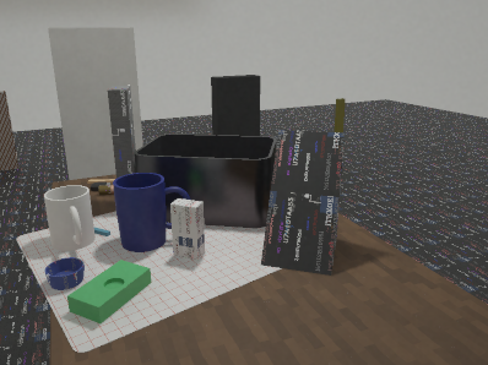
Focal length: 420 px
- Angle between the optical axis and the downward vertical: 71 deg
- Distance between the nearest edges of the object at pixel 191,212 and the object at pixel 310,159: 93 mm
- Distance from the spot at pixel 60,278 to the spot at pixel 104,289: 76 mm
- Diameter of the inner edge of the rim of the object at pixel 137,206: 71 mm
